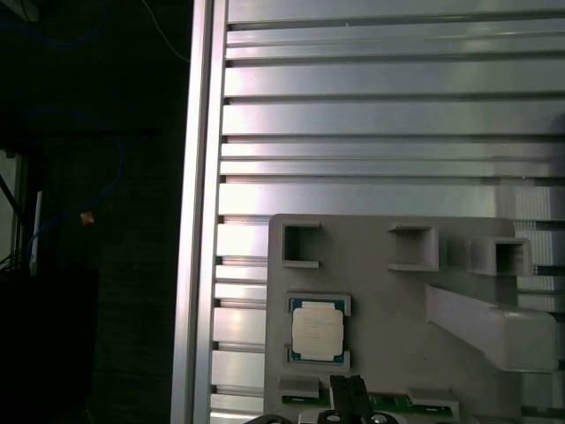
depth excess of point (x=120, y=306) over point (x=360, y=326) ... 0.91 meters
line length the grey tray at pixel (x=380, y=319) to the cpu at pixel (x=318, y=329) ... 0.06 meters
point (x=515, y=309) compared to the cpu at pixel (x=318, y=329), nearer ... Point (x=515, y=309)
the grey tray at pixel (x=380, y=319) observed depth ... 0.31 meters
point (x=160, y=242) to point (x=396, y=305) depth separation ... 0.91 meters
